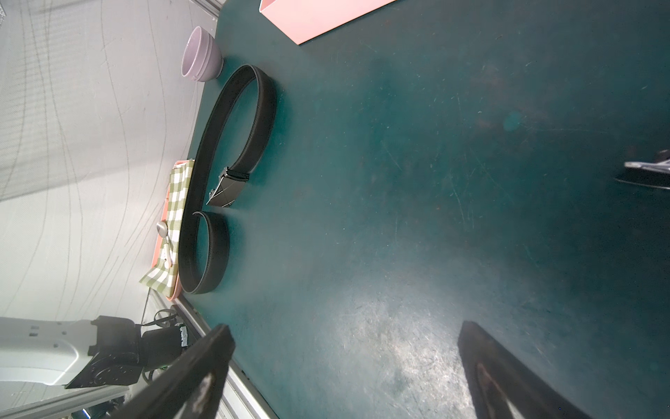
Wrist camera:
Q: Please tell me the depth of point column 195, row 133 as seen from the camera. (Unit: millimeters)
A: I'd say 652 millimeters.
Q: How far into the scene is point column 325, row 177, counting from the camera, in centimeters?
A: 30.3 centimeters or so.
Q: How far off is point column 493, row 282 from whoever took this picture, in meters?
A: I'd say 0.174 meters.
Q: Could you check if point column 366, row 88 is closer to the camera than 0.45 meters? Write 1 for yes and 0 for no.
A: 1
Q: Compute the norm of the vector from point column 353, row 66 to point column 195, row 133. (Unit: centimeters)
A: Straight line: 54.3 centimeters.
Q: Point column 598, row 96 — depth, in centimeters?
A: Close to 15.6 centimeters.
